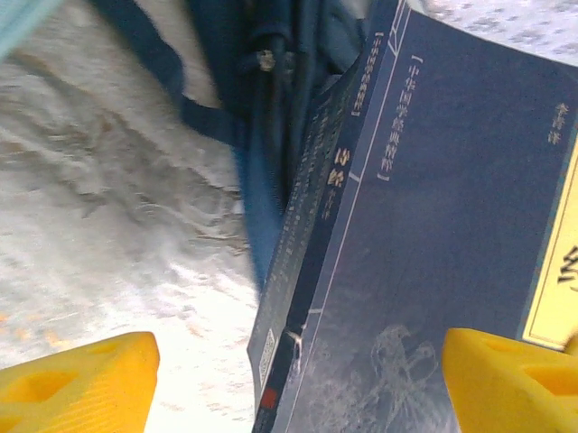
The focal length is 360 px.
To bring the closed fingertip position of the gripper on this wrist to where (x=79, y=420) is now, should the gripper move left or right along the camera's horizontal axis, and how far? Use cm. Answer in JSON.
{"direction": "left", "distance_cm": 4.0}

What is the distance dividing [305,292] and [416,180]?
5.9 centimetres

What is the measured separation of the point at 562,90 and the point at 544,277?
76mm

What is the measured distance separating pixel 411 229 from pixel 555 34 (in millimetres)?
720

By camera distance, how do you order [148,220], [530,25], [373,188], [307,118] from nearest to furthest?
1. [373,188]
2. [148,220]
3. [307,118]
4. [530,25]

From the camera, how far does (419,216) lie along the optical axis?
0.13 meters

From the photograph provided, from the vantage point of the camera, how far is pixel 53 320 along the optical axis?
206mm

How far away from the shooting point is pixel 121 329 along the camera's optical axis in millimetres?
240

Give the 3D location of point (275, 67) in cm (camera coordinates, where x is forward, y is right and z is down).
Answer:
(26.6, -1.3, -11.3)

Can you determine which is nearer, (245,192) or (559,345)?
(559,345)

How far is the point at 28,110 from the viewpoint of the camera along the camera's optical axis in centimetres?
18.8

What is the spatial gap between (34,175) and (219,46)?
15.8 cm

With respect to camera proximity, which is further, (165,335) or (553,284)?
(165,335)

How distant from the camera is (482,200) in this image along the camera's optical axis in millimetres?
137

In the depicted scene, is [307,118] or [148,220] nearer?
[148,220]

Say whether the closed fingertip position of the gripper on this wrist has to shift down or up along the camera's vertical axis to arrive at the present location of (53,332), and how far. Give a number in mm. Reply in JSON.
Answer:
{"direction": "down", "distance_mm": 33}

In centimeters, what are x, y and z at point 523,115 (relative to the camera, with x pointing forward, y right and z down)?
(14.1, 9.2, -4.1)

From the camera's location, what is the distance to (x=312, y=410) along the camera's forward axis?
0.13m

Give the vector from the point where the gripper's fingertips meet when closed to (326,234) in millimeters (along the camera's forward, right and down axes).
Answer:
(33, 10, -29)

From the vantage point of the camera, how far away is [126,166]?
23.4 centimetres

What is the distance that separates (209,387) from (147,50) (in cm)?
27.1

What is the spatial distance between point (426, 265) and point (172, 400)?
0.792ft

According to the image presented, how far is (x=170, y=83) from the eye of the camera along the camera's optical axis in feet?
0.79

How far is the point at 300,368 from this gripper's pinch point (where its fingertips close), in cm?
3.7

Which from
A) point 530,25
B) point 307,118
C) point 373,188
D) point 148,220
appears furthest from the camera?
point 530,25

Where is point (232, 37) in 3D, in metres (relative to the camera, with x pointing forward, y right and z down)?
(0.270, -0.047, -0.138)

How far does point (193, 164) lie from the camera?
0.28 m
